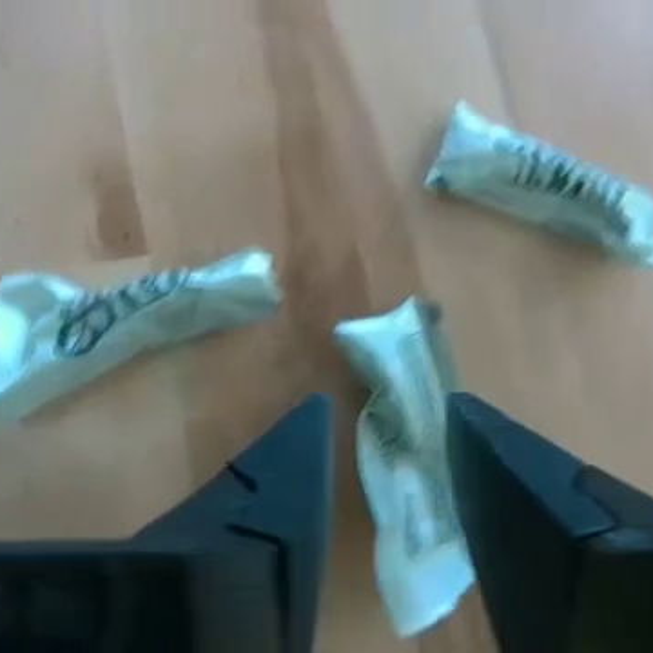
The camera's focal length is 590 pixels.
Operator: how far forward must the claw go to be level with the green-and-white wrapper near (392,343)
In inches, please.
Robot: 0.5 in.
Operator: Relative to the gripper's current aim, how far over and up or down is the green-and-white wrapper near (392,343)? In inches, please.
Robot: Left: 0.1 in, up: 0.5 in.
